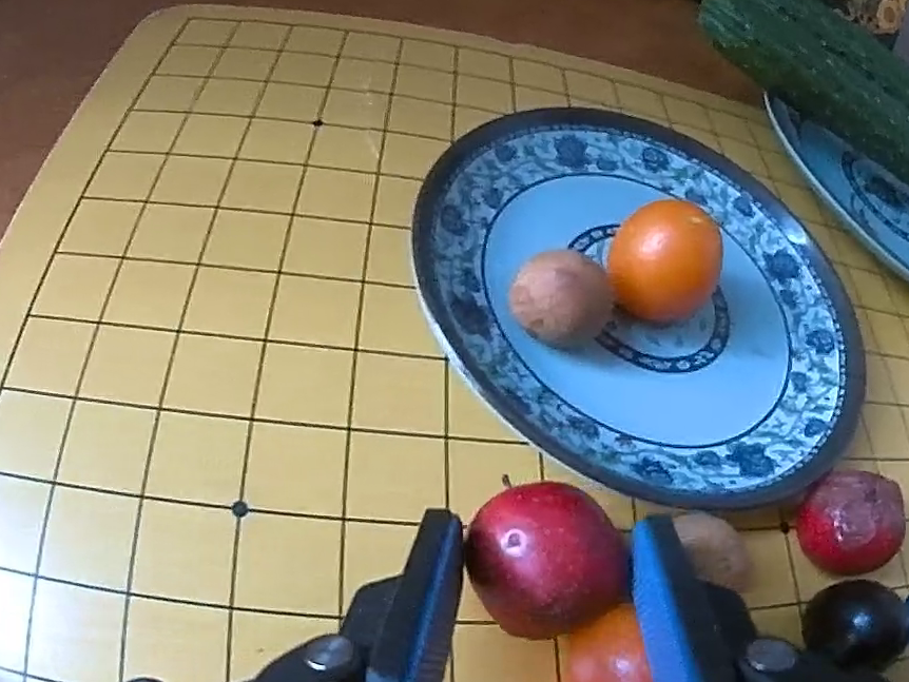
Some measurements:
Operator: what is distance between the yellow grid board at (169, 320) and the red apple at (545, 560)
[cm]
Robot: Just about 11.2 centimeters.
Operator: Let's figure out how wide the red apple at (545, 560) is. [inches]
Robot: I'd say 1.1 inches.
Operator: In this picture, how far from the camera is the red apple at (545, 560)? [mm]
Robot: The red apple at (545, 560) sits about 110 millimeters away.
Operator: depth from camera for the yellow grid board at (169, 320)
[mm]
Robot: 146 millimeters, roughly.
